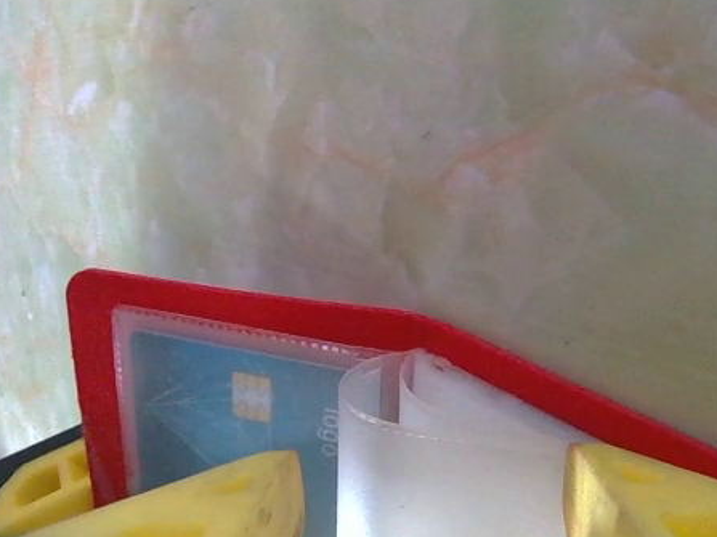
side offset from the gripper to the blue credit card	44 mm to the left.
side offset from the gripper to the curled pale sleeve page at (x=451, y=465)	3 mm to the right.
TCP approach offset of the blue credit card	32 mm.
